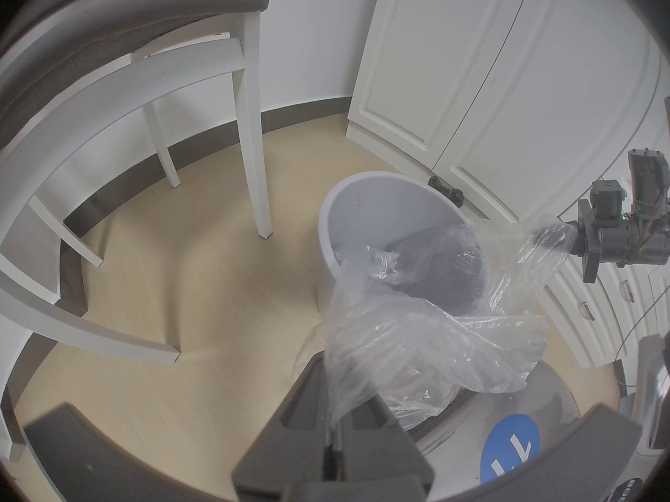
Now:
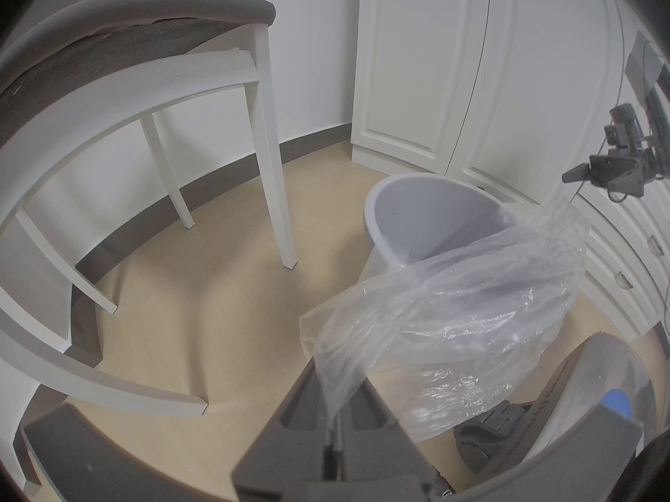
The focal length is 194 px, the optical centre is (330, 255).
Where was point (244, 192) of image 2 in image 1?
[232, 156]
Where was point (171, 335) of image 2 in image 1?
[151, 290]
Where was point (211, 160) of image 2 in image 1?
[201, 121]
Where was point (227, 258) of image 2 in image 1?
[208, 221]
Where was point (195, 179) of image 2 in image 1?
[184, 139]
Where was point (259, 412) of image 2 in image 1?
[222, 363]
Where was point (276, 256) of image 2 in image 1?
[254, 224]
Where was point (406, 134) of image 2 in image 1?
[402, 121]
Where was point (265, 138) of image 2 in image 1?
[247, 122]
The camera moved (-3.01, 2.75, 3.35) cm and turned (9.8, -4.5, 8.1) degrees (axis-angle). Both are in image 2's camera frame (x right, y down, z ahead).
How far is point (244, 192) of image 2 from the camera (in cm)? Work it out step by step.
Match in image 1: (232, 156)
Lens distortion: too large to triangulate
Estimated depth ≈ 63.9 cm
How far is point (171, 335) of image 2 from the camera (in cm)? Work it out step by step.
Match in image 1: (151, 290)
Lens distortion: too large to triangulate
Estimated depth ≈ 30.9 cm
